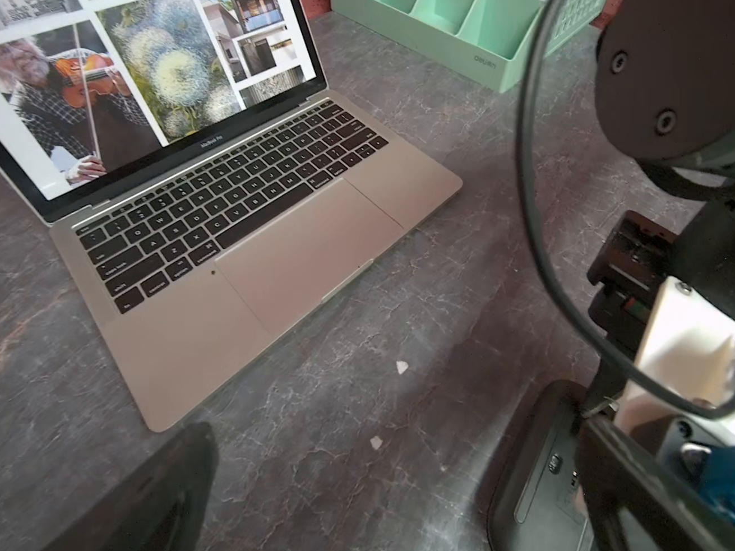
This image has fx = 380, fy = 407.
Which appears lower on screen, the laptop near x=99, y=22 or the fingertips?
The fingertips are lower in the shot.
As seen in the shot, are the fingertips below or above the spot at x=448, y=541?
The fingertips appear above the spot at x=448, y=541 in the shot.
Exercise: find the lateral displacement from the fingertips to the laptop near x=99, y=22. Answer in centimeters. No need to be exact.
That's 25 cm left.
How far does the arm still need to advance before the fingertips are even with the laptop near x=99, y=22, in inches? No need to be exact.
About 11 in.
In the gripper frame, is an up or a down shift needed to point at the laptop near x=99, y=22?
It's up in the gripper's frame.
